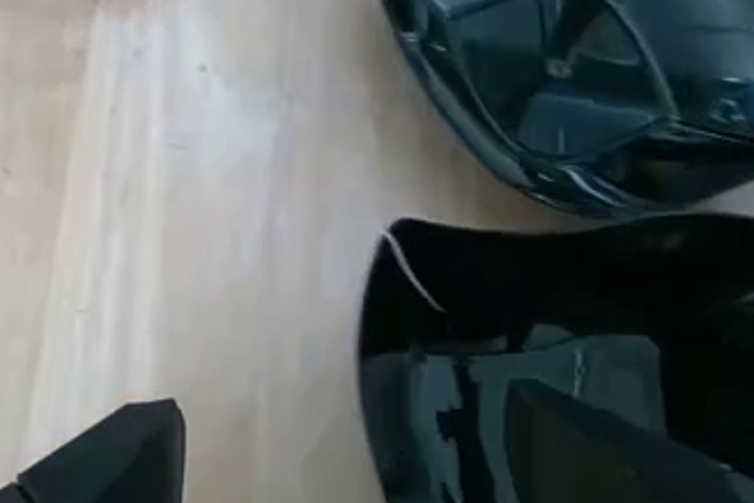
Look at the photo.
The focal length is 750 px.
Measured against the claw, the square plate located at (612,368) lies right.
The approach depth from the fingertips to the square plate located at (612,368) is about 4.3 centimeters.
